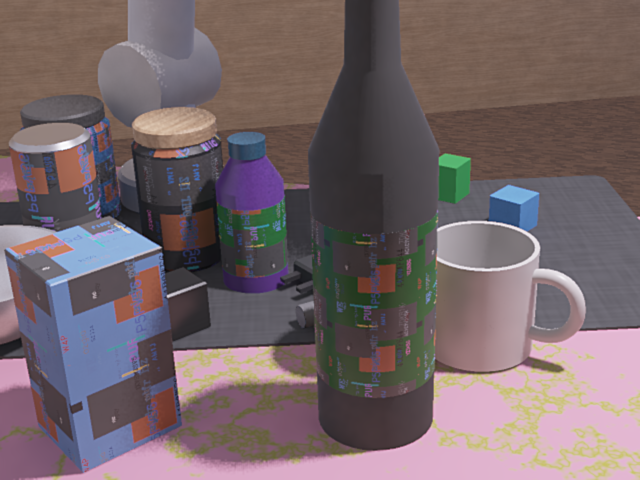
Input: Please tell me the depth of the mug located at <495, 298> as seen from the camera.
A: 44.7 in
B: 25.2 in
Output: B
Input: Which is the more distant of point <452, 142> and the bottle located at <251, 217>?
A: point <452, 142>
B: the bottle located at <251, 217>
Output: A
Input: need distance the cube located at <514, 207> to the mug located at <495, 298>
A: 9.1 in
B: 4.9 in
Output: A
